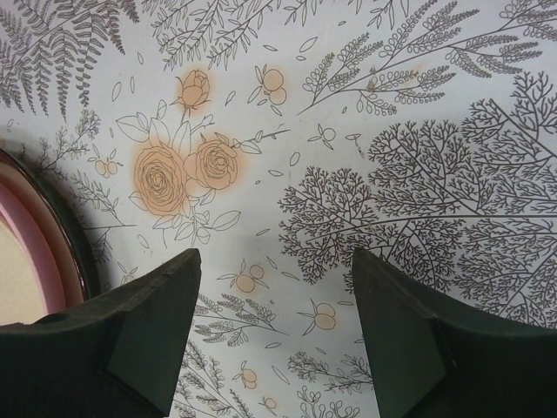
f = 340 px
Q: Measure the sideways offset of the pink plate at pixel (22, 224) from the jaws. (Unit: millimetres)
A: 152 millimetres to the left
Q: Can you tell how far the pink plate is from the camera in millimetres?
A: 202 millimetres
